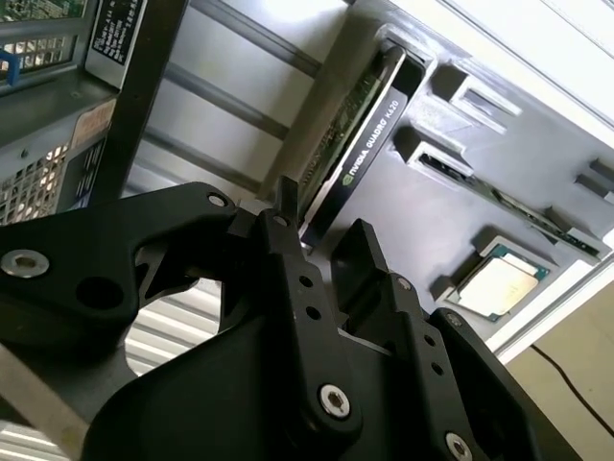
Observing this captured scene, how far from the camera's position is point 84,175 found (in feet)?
0.65

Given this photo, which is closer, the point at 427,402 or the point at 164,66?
the point at 427,402

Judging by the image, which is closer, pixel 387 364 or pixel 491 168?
pixel 387 364

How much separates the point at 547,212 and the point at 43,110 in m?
0.27

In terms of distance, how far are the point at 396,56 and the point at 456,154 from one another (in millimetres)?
96

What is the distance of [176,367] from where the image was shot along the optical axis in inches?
2.45

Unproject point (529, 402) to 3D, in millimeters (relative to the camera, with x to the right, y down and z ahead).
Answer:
(52, 40, 88)

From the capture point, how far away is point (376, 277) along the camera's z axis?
0.12 meters

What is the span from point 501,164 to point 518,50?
0.202ft

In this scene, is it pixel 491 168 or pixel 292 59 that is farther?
pixel 491 168

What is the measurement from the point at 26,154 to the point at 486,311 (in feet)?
0.91

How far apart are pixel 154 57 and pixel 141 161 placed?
69 mm

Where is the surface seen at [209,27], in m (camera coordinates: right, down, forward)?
(-0.049, -0.103, 0.192)

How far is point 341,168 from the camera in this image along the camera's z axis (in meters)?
0.15

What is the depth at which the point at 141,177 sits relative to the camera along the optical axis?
9.24 inches

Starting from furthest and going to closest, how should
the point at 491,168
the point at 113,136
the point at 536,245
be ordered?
the point at 536,245, the point at 491,168, the point at 113,136

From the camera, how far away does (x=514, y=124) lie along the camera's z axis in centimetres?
21.1

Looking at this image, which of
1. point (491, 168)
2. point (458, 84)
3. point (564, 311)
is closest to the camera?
point (458, 84)

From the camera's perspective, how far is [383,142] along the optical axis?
143mm

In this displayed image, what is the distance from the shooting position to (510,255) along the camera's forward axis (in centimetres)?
24.2

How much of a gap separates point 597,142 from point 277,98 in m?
0.19

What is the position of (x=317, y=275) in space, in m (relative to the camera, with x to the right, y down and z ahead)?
(0.003, 0.011, 0.093)

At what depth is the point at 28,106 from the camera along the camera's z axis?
136 mm
